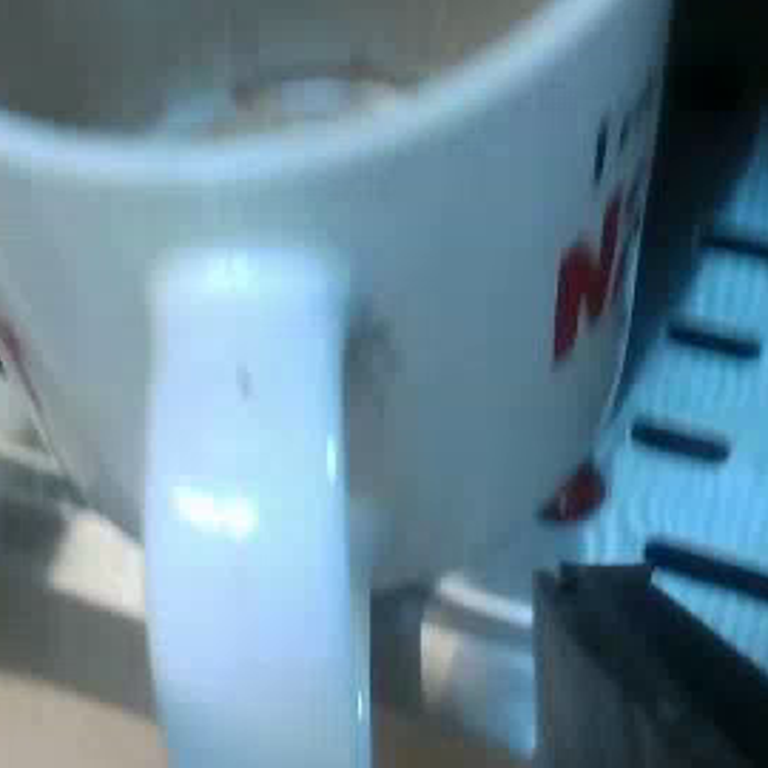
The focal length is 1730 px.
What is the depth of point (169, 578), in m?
0.14
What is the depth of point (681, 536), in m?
0.22
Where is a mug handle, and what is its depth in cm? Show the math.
Position in the image: (260, 593)
Edges: (145, 577), (353, 566)
Span in the image = sqrt((353 - 145)**2 + (577 - 566)**2) = 208 px
Actual span ~ 1.7 cm
Depth = focal length * actual span / span in the image = 1730 * 1.7 / 208 = 14.1 cm
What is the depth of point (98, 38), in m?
0.22
